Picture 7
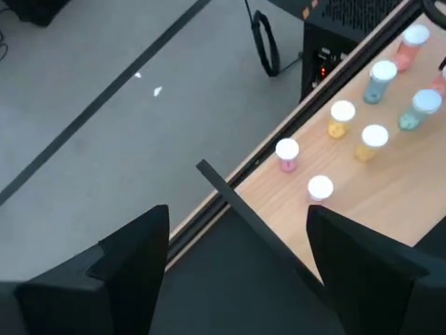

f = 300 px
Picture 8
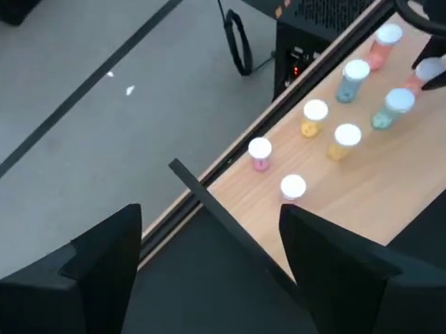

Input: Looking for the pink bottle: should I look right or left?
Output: Right.
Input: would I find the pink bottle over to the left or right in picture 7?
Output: Right.
